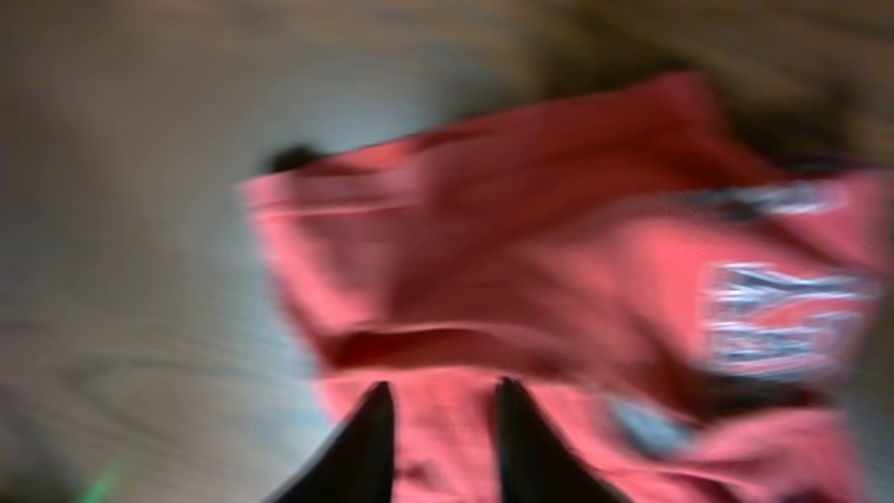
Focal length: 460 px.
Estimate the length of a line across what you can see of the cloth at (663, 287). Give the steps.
Real size ≈ 27.5 cm
Edges: (277, 287), (876, 287)
Size in the image = 876 − 277 = 599 px
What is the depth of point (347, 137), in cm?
19.3
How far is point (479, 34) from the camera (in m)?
0.172
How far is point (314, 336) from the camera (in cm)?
22.3
